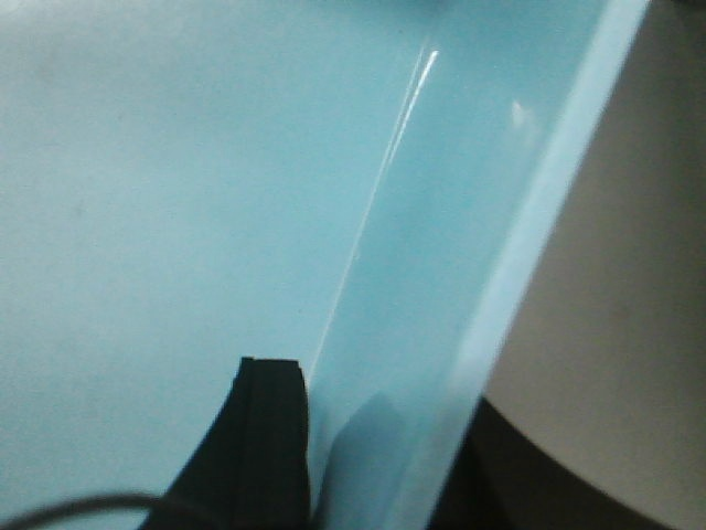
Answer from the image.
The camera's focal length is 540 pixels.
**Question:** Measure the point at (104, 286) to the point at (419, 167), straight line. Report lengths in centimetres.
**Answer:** 10.1

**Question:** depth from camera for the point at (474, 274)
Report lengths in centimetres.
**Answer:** 8.5

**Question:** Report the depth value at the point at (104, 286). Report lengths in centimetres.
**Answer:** 16.6

